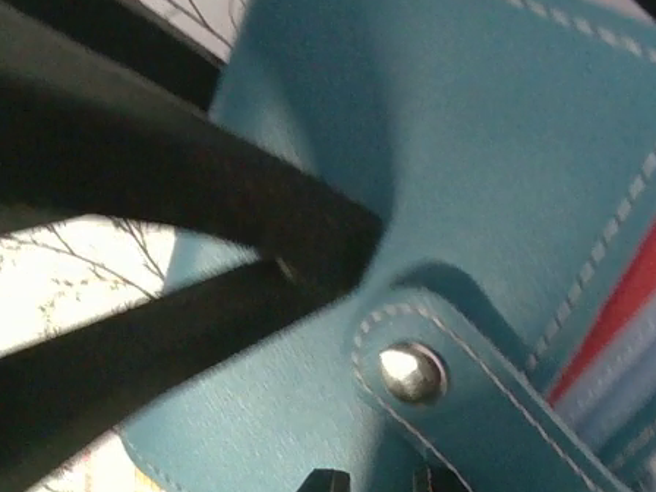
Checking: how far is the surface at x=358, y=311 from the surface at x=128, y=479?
around 9.9 centimeters
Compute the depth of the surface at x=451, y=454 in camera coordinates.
around 8.6 centimeters
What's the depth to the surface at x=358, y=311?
around 9.1 centimeters
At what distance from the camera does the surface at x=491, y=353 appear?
around 8.0 centimeters
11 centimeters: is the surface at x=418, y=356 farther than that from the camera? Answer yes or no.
no
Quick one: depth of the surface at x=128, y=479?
around 15.8 centimeters
